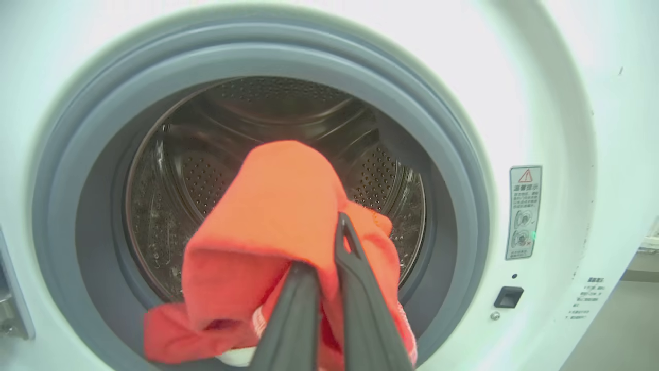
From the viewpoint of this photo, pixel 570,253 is 202 mm away.
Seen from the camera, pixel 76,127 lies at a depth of 135 mm.
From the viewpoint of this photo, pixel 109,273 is 214 mm away.
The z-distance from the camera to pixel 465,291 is 215 mm.
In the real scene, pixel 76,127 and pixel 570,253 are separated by 359 mm, point to point.
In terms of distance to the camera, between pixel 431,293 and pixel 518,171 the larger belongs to pixel 431,293.
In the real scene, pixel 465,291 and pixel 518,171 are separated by 107 mm, point to point.
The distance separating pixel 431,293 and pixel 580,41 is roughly 211 mm.
